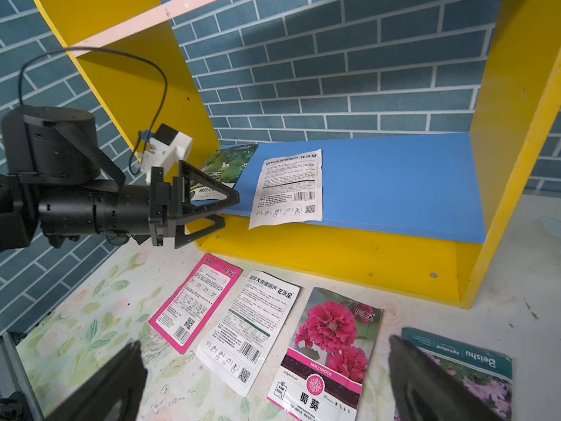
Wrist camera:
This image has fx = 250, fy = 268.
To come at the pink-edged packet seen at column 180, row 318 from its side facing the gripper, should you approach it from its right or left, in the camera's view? Right
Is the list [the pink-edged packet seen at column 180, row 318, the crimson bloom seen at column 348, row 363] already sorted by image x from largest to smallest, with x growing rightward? No
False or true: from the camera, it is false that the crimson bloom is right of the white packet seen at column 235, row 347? False
